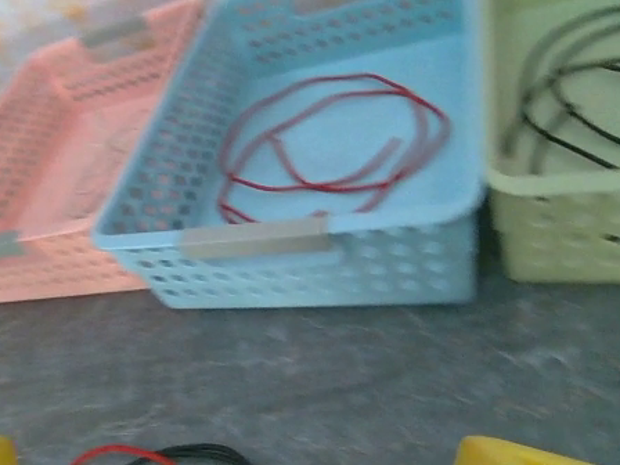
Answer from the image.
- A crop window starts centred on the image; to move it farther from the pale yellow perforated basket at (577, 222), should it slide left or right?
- Left
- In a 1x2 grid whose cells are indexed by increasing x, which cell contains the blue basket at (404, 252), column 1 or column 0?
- Column 1
